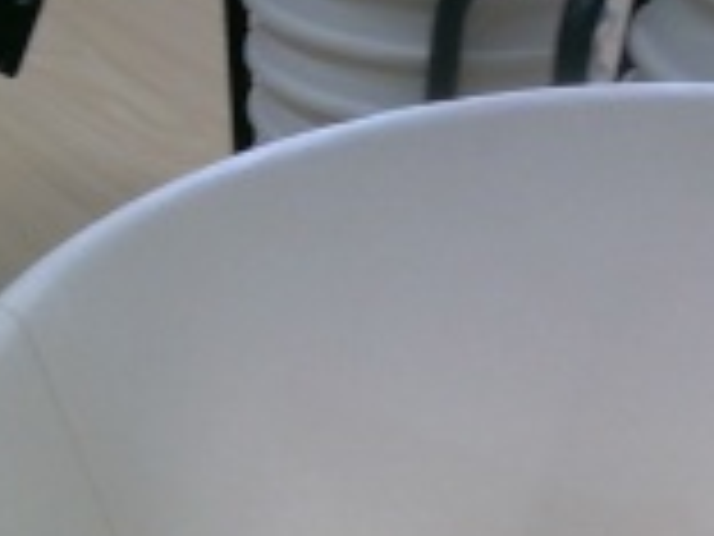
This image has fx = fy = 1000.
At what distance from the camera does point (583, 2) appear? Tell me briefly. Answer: In this image, the depth of point (583, 2) is roughly 0.17 metres.
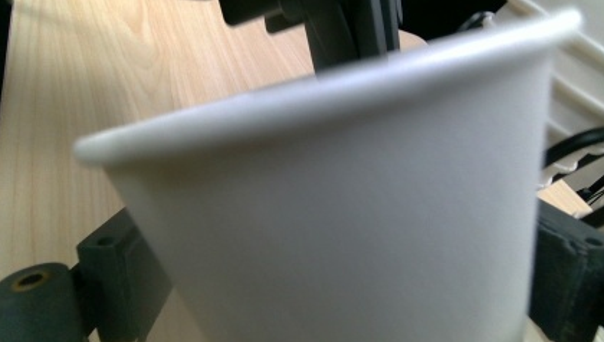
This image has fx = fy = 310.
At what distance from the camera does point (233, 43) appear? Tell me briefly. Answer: In this image, the depth of point (233, 43) is roughly 0.29 metres.
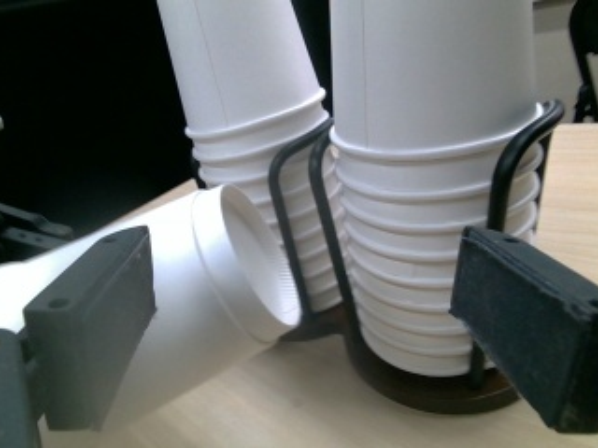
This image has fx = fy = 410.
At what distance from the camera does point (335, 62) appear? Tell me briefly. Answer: In this image, the depth of point (335, 62) is roughly 0.17 metres.
